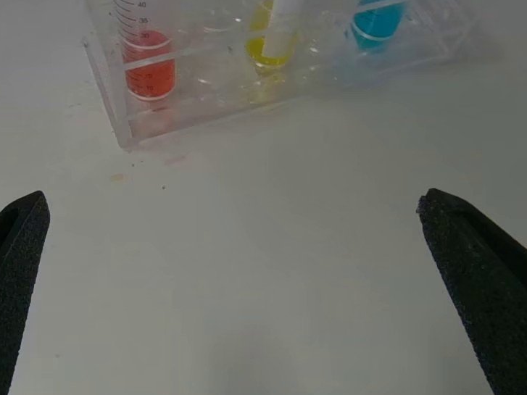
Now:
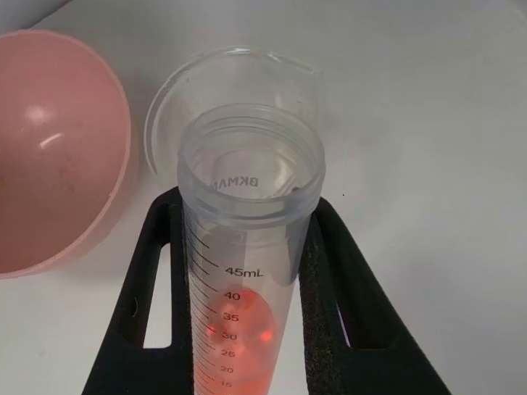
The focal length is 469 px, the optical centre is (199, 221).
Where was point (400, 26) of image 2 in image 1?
out of view
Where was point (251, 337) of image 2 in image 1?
moved
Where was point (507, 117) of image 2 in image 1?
[40, 163]
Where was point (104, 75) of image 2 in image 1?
out of view
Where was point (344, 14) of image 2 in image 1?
out of view
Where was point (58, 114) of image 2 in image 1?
out of view
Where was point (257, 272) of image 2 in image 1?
moved
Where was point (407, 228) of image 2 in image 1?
out of view
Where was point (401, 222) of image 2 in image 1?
out of view
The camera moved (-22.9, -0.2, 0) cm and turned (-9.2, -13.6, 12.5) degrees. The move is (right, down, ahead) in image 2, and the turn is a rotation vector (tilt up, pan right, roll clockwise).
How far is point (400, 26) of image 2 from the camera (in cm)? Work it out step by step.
In image 1: out of view, so can't triangulate
Depth by eye ≈ 31.4 cm
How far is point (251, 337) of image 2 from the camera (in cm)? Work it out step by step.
In image 1: it moved, so can't triangulate
Depth by eye ≈ 12.6 cm
